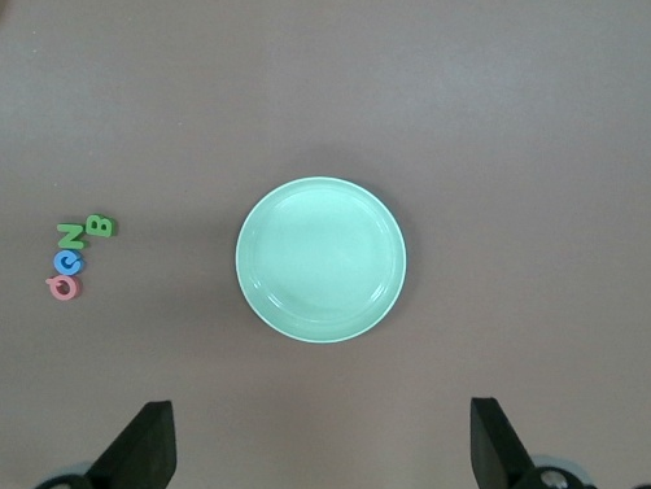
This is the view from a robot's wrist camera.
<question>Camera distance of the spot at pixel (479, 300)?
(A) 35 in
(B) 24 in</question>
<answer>B</answer>
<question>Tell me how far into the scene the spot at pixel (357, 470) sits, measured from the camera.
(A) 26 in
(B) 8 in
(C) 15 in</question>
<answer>A</answer>
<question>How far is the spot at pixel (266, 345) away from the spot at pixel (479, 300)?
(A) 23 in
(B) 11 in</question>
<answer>B</answer>
